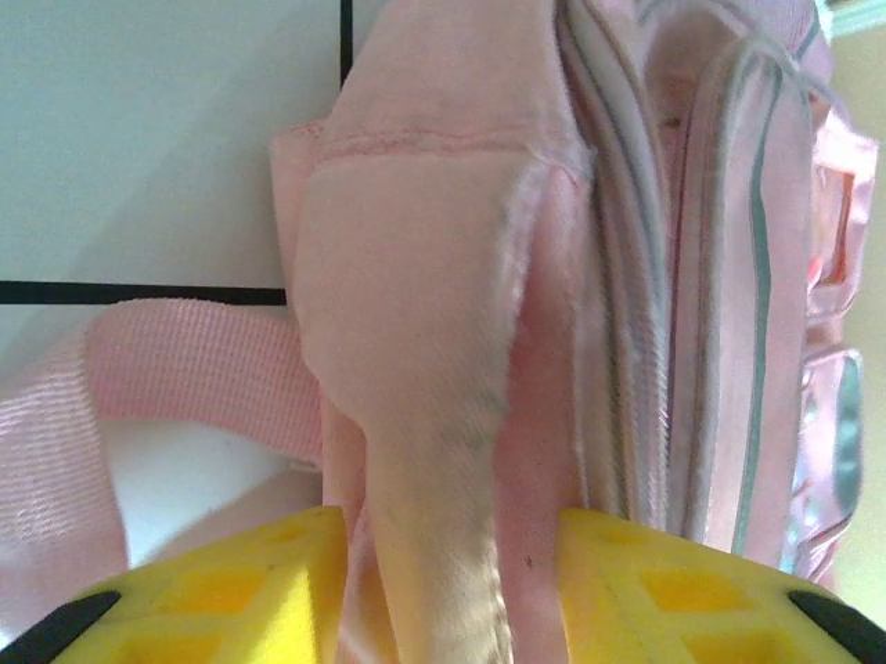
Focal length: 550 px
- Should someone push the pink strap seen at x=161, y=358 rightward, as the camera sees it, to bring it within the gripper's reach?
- Yes.
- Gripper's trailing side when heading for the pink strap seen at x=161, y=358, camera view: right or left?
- Right.
